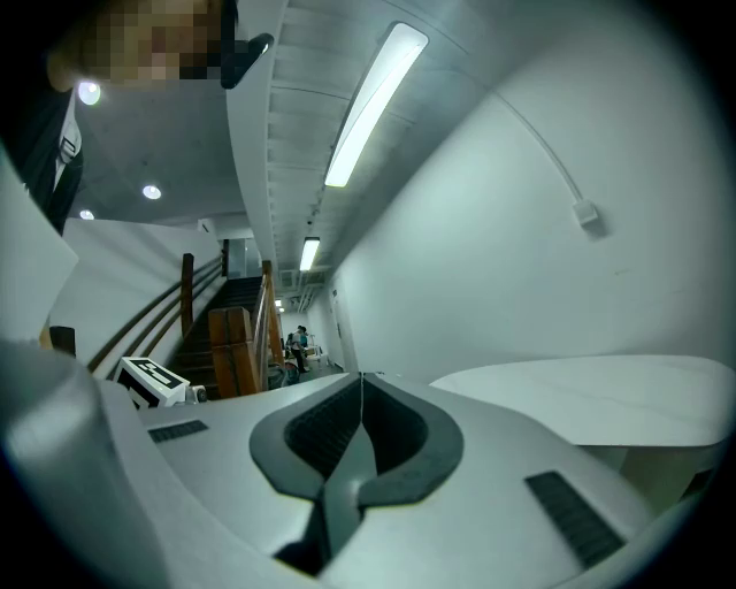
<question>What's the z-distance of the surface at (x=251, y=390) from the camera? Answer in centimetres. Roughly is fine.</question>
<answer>60 cm</answer>
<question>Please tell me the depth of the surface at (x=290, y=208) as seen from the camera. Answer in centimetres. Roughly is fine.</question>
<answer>186 cm</answer>
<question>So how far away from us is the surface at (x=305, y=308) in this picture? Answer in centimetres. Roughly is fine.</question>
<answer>507 cm</answer>
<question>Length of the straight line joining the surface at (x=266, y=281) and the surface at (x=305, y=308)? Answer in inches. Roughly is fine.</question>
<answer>109 in</answer>
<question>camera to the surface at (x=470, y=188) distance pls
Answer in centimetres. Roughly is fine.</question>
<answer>83 cm</answer>
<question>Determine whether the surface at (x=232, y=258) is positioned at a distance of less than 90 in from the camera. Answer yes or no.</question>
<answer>No</answer>
